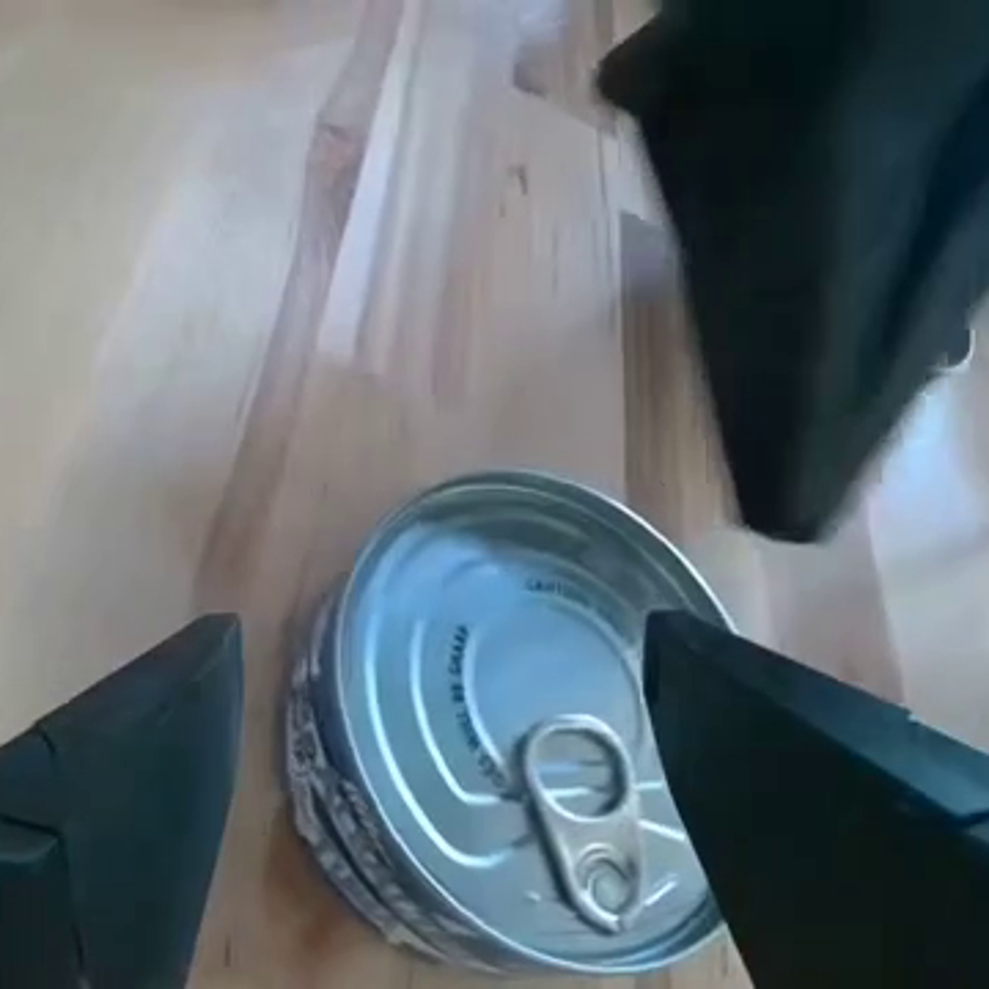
Robot self-check: advance 0.014 m in gripper direction; still short of the tin at pixel x=534, y=729? (Y/N) Answer: Y
If I wanted my jaws lined up with the tin at pixel x=534, y=729, how far would I slide sideways in m? Answer: right by 0.015
Measure how far the tin at pixel x=534, y=729 sits above or below the gripper's centerline in the wrist view. Report lengths in m. Answer: down by 0.031
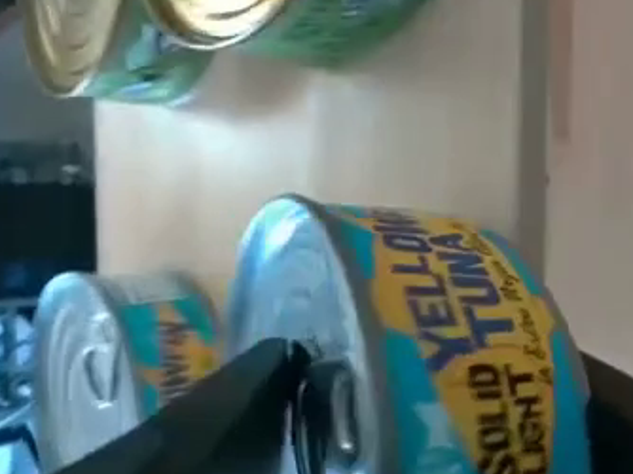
If I wanted my jaws lined up with the blue-labelled tuna tin at pixel x=404, y=370, how far would I slide sideways in m? Answer: left by 0.005
